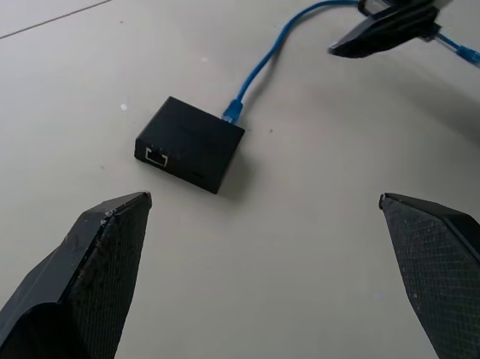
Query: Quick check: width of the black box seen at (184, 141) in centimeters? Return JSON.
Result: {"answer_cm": 5.4}
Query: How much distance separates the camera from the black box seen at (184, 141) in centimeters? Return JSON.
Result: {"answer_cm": 20.4}
